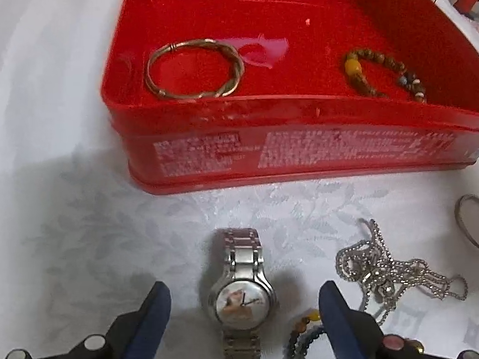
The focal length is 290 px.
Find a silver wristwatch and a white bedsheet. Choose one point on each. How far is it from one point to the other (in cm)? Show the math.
Silver wristwatch: pixel (243, 299), depth ~ 12.2 cm
White bedsheet: pixel (11, 227), depth ~ 12.7 cm
Difference across the image ~ 13.9 cm
Depth difference = 12.7 - 12.2 = 0.5 cm
Total distance = sqrt(difference across the image**2 + depth difference**2) = sqrt(13.9**2 + 0.5**2) = 13.9 cm
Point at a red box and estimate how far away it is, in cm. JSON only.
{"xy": [295, 6], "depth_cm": 22.4}
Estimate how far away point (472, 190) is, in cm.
17.5
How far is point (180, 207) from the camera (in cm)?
14.3
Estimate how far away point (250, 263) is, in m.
0.13
